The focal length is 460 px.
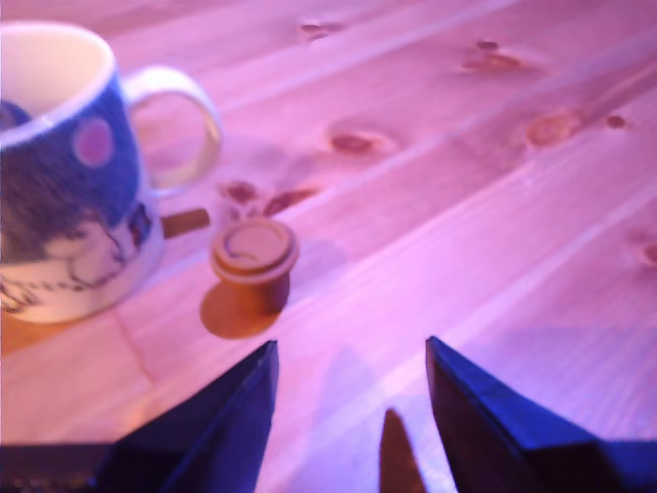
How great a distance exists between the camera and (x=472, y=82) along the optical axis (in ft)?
0.95

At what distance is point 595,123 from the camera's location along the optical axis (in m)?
0.26

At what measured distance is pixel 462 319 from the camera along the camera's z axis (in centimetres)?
17.4

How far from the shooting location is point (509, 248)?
0.648ft

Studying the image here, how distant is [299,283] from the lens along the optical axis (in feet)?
0.61

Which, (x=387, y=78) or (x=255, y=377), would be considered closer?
(x=255, y=377)

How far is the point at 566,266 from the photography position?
190 mm

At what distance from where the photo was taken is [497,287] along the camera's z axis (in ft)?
0.60

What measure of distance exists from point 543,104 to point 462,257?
0.14 metres

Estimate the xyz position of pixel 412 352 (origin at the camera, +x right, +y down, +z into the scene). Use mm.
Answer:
(29, 36, 165)

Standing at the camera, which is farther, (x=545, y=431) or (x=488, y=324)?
(x=488, y=324)

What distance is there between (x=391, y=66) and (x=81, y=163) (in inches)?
8.93

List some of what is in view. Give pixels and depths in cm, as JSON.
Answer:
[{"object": "brown pod", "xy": [254, 269], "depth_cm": 15.2}, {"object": "mug", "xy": [62, 176], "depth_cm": 13.4}]

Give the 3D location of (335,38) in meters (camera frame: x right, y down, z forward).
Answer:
(0.003, -0.154, 0.337)

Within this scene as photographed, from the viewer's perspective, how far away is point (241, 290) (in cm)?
15.8

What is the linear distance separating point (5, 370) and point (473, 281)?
0.17m

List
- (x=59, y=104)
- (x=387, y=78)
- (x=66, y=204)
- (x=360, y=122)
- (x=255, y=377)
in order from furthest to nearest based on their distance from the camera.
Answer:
1. (x=387, y=78)
2. (x=360, y=122)
3. (x=59, y=104)
4. (x=66, y=204)
5. (x=255, y=377)

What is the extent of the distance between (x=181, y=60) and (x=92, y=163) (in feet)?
0.68
